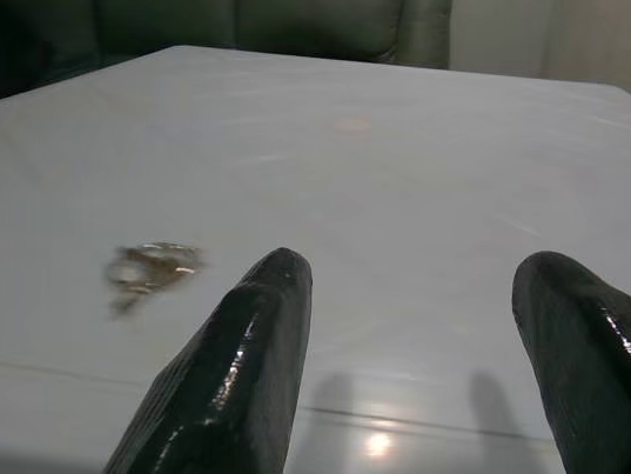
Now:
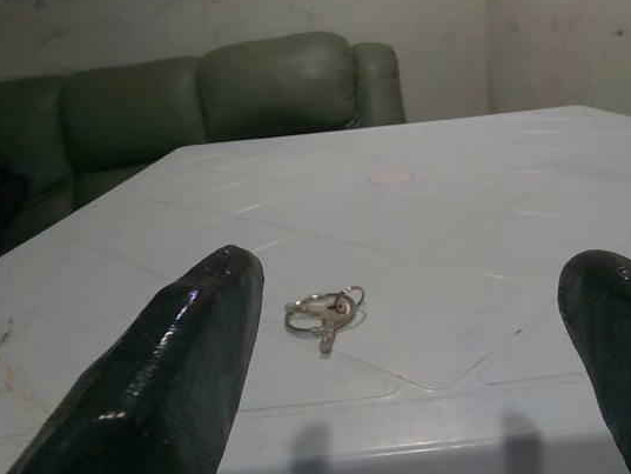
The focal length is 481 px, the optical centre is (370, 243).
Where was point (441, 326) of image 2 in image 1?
hidden
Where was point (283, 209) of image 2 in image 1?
[219, 137]
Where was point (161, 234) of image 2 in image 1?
[83, 136]
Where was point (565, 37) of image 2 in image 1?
out of view
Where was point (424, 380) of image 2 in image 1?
hidden
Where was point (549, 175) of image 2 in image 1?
[517, 161]
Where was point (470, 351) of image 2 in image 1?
hidden
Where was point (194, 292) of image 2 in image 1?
on the gripper
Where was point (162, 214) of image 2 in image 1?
[102, 115]
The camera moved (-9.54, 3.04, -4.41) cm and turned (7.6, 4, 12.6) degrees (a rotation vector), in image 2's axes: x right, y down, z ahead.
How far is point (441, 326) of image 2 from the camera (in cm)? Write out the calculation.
Same point in image 1: hidden, so can't triangulate
Estimated depth ≈ 26.1 cm
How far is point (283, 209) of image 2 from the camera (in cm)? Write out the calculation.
Same point in image 1: (219, 137)
Lens distortion: small
With the camera's turn undone = (219, 137) rotated by (-7.6, -4, -12.6) degrees = (171, 239)
Parallax in x = 171 − 283 = -112 px
Pixels from centre = 171 − 370 = -199 px
Depth = (focal length × move right − pixels from centre × move ahead) ÷ parallax = (481 × (-9.54) − (-199) × (-4.41)) ÷ (-112) = (-4588.74 − 877.59) ÷ (-112) = -5466.33 ÷ (-112) = 48.8 cm
